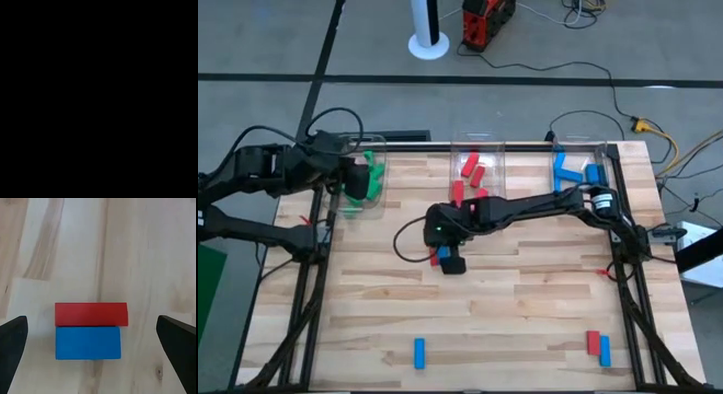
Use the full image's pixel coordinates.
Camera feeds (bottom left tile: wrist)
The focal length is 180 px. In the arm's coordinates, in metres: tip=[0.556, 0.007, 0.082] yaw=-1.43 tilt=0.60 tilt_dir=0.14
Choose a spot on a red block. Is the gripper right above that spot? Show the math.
Red block: pixel (91, 313)
Where the gripper would land: (90, 329)
Gap right in the image ≈ 0.002 m
Gap up in the image ≈ 0.016 m
Image right, in the arm's axes = (cos(yaw), sin(yaw)) = (cos(-1.43), sin(-1.43)) = (0.140, -0.990)
Image up, in the arm's axes = (-sin(yaw), cos(yaw)) = (0.990, 0.140)
Move = gap right * image right + gap up * image up = 0.002 * (0.140, -0.990) + 0.016 * (0.990, 0.140) = (0.016, 0.000) m
Target = tip + move = (0.556, 0.007) + (0.016, 0.000) = (0.572, 0.007) m
Distance to move = sqrt(0.016^2 + 0.000^2) = 0.016 m
Lined up (within 0.02 m)? 0.016 < 0.02, so yes
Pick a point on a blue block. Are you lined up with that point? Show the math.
Blue block: pixel (87, 342)
Where the gripper would land: (90, 329)
Gap right in the image ≈ -0.003 m
Gap up in the image ≈ -0.012 m
Image right, in the arm's axes = (cos(yaw), sin(yaw)) = (cos(-1.43), sin(-1.43)) = (0.140, -0.990)
Image up, in the arm's axes = (-sin(yaw), cos(yaw)) = (0.990, 0.140)
Move = gap right * image right + gap up * image up = -0.003 * (0.140, -0.990) + (-0.012) * (0.990, 0.140) = (-0.012, 0.001) m
Target = tip + move = (0.556, 0.007) + (-0.012, 0.001) = (0.544, 0.008) m
Distance to move = sqrt((-0.012)^2 + 0.001^2) = 0.012 m
Lined up (within 0.02 m)? 0.012 < 0.02, so yes
